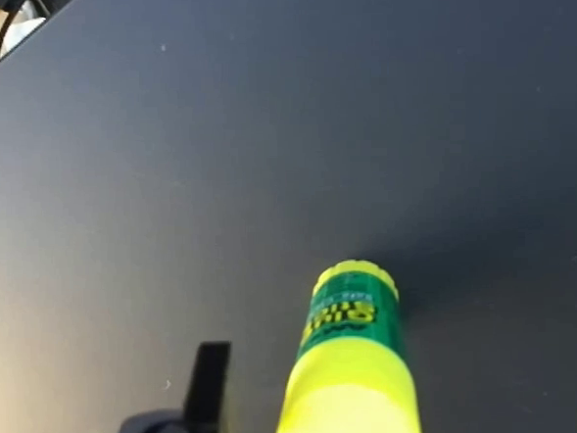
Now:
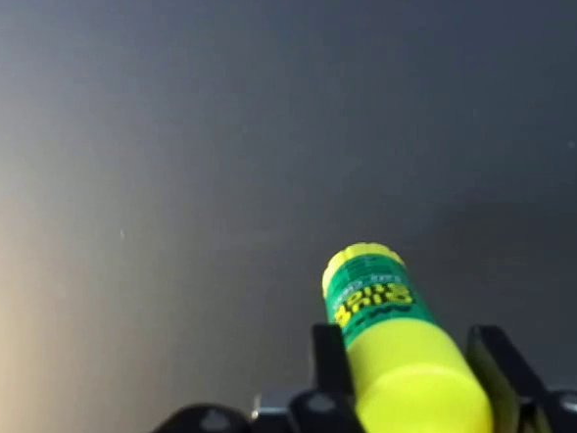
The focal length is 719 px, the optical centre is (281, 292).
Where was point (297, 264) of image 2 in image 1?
hidden
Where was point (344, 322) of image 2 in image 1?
moved
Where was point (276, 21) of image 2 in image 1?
[350, 157]
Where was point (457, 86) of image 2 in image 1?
[557, 230]
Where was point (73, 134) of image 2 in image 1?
[117, 275]
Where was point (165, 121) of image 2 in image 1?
[220, 263]
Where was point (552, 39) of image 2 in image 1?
out of view
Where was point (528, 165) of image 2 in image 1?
out of view
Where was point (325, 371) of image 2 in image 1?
on the gripper
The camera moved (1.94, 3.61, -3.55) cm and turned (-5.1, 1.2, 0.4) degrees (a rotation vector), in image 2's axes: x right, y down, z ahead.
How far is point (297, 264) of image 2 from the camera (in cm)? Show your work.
Match in image 1: hidden, so can't triangulate
Depth ≈ 30.9 cm
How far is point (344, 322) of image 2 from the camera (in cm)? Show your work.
Match in image 1: it moved, so can't triangulate
Depth ≈ 18.2 cm
